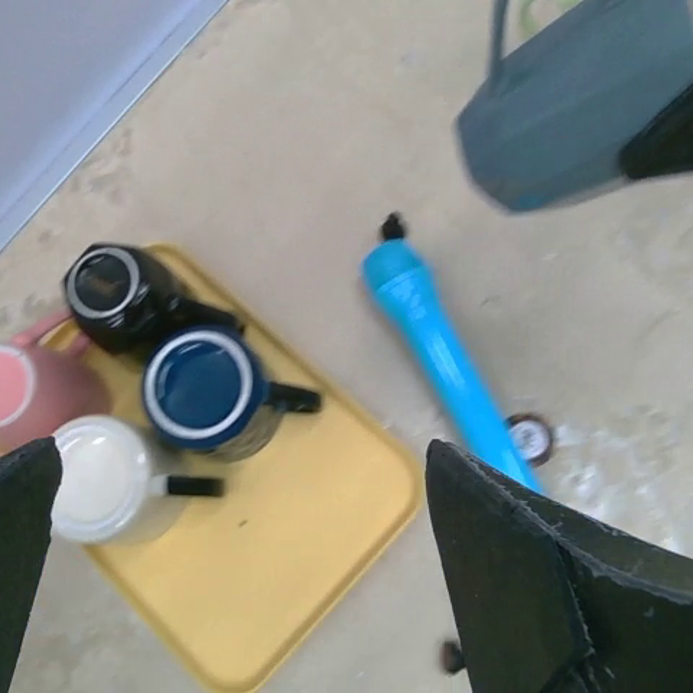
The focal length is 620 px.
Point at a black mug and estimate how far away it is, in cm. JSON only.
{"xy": [127, 296], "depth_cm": 39.8}
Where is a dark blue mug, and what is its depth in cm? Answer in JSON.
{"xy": [217, 404], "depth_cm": 39.9}
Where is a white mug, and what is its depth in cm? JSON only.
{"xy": [119, 504], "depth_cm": 39.4}
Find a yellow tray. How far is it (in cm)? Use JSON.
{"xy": [233, 583], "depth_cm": 45.2}
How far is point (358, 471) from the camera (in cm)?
45.9
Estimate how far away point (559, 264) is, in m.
0.476
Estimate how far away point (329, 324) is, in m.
0.492
